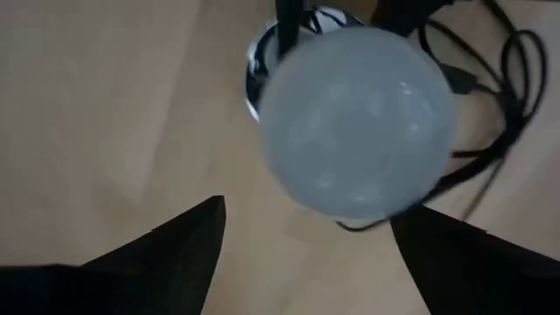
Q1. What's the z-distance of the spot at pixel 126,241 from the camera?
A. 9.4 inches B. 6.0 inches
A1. A

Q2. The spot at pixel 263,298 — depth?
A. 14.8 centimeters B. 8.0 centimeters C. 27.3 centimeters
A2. C

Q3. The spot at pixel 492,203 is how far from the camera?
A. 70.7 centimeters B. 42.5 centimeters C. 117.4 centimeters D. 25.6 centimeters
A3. D

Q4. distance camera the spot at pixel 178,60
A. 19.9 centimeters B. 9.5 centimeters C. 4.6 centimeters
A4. A

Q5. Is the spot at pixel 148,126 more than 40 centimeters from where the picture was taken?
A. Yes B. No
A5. B

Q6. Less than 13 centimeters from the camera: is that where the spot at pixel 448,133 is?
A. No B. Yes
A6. B

